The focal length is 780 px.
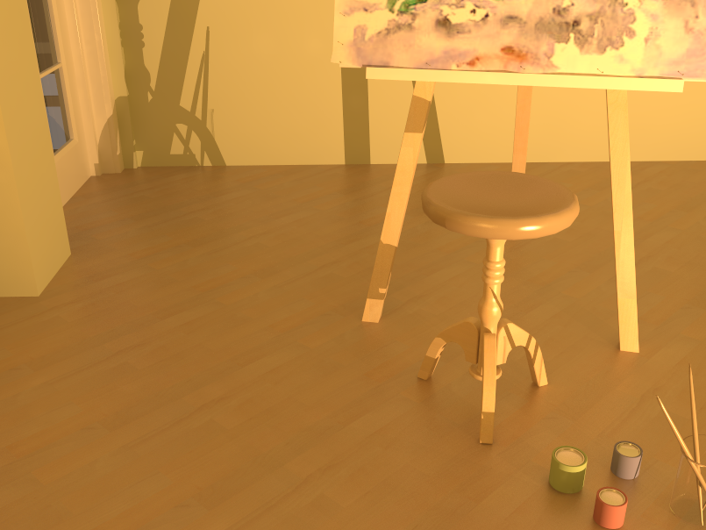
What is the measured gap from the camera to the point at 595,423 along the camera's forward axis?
187 centimetres

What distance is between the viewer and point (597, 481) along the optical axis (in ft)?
5.51

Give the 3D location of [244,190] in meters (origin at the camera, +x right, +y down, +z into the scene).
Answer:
(-0.48, -0.33, 3.45)

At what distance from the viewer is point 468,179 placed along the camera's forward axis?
6.07 feet

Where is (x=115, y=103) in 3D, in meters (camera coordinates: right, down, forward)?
(-1.10, -0.75, 3.62)

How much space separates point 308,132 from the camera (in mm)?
3729

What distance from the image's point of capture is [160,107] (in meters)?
3.67

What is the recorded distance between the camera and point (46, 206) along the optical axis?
8.49 feet

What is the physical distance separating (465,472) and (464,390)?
324 mm

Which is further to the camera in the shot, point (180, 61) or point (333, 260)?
point (180, 61)

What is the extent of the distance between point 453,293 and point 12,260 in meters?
1.41

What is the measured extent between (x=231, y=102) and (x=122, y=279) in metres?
1.34

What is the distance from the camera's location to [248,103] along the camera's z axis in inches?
144

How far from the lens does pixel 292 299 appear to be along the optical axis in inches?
97.6

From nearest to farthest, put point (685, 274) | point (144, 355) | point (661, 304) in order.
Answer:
point (144, 355), point (661, 304), point (685, 274)

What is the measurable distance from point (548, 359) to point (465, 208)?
2.20 ft

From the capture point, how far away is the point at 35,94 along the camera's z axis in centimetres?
252

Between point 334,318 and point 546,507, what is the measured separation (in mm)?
950

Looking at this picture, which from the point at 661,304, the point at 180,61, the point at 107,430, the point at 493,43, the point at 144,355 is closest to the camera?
the point at 107,430

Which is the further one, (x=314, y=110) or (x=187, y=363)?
(x=314, y=110)

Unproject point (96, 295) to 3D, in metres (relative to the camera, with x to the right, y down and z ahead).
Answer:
(-0.83, 0.10, 2.51)

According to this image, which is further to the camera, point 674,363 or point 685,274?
point 685,274

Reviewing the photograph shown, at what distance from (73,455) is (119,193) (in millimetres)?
1859
